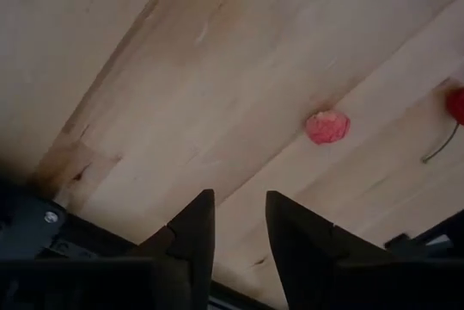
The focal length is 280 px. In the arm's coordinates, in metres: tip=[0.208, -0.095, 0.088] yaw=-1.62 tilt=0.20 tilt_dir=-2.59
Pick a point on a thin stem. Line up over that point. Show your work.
Thin stem: pixel (425, 158)
Going straight down, the gripper lands at: (213, 114)
Error right in the picture ≈ 0.185 m
Error up in the picture ≈ -0.048 m
Picture right, in the arm's axes = (cos(yaw), sin(yaw)) = (cos(-1.62), sin(-1.62)) = (-0.049, -0.999)
Picture up, in the arm's axes = (-sin(yaw), cos(yaw)) = (0.999, -0.049)
Move = error right · picture right + error up · picture up = 0.185 · (-0.049, -0.999) + (-0.048) · (0.999, -0.049) = (-0.057, -0.182) m
Goal = tip + move = (0.208, -0.095) + (-0.057, -0.182) = (0.151, -0.277) m
Distance to move = √((-0.057)² + (-0.182)²) = 0.191 m
Already lined up (within 0.02 m)? 0.191 ≥ 0.02, so no
